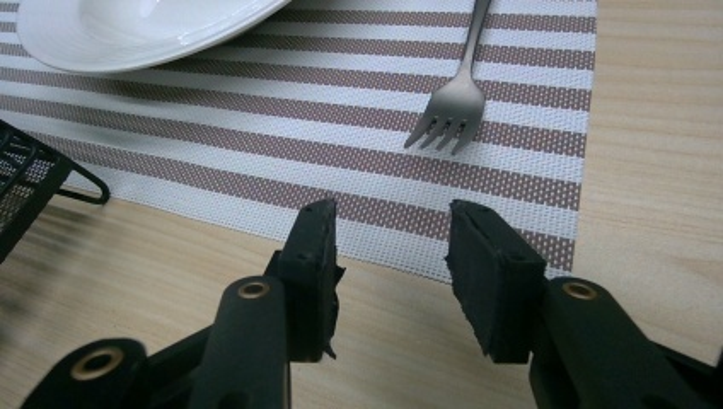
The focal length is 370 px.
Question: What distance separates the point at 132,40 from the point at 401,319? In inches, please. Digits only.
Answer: 8.6

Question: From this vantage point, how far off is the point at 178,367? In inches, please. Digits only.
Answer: 2.5

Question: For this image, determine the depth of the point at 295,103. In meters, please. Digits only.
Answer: 0.181

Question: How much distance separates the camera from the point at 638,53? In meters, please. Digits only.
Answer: 0.155

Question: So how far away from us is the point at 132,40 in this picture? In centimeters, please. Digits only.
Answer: 21.5

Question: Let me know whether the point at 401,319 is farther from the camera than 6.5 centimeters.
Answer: yes

